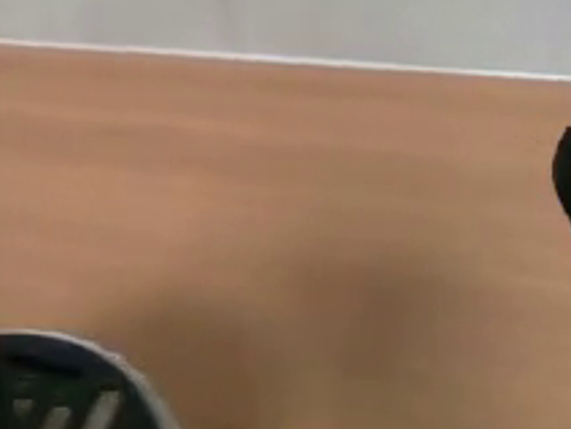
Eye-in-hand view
Give me the range from the camera to the spot at pixel x=22, y=49.
[A] 32 in [B] 16 in
-> A
Does the spot at pixel x=373, y=225 lie farther from the camera than the spot at pixel x=189, y=114?
[A] Yes [B] No
-> B
Camera distance of the spot at pixel x=206, y=12?
[A] 20 in [B] 28 in
-> B
Out of the spot at pixel x=397, y=184 and the spot at pixel x=550, y=349, which one is the farther away?
[A] the spot at pixel x=550, y=349 [B] the spot at pixel x=397, y=184
-> B
From where this photo was taken, how far away is the spot at pixel x=270, y=389?
[A] 11 in [B] 20 in
-> B
I'm wondering how far the spot at pixel x=22, y=49 is from the spot at pixel x=373, y=225.
[A] 71 in [B] 16 in [C] 150 in [D] 34 in
-> B
What's the distance between the spot at pixel x=397, y=184 and the spot at pixel x=206, y=12?
[A] 15 in [B] 9 in
-> B
